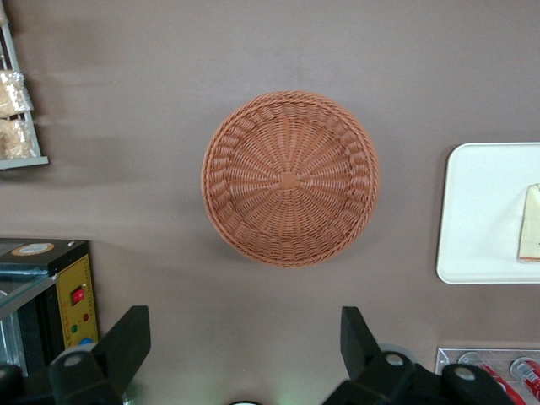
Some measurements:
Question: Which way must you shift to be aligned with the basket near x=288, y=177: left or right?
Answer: Right, no doubt.

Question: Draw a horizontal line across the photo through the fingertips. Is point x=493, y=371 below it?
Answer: Yes.

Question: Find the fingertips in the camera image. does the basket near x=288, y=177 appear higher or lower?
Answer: In the camera image, the basket near x=288, y=177 appears higher than the fingertips.

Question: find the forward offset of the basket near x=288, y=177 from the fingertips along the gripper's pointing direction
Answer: 16.8 in in the pointing direction.

